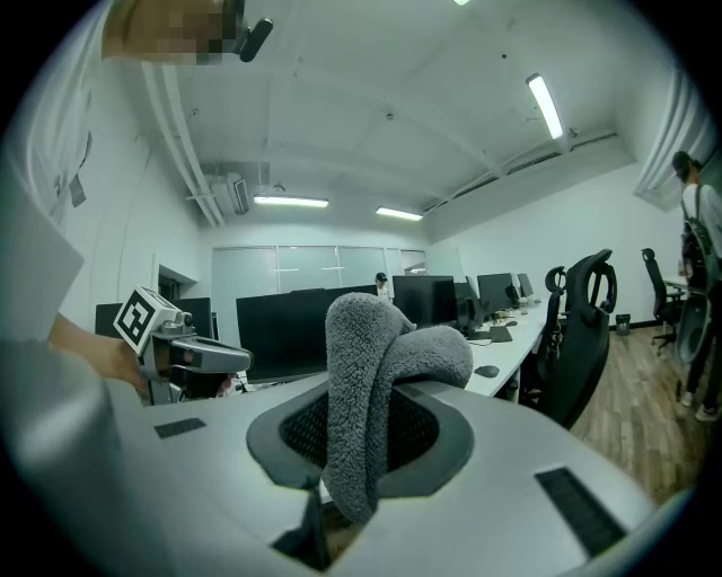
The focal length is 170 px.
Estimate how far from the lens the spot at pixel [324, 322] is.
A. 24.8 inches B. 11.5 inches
A
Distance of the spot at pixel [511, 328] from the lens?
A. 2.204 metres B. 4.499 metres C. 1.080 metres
C
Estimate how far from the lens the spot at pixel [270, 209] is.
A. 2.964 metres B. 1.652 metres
A
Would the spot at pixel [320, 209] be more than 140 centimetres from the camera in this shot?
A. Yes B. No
A
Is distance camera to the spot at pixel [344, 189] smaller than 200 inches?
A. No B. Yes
B
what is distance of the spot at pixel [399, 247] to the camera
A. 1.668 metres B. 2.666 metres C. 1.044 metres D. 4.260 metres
D
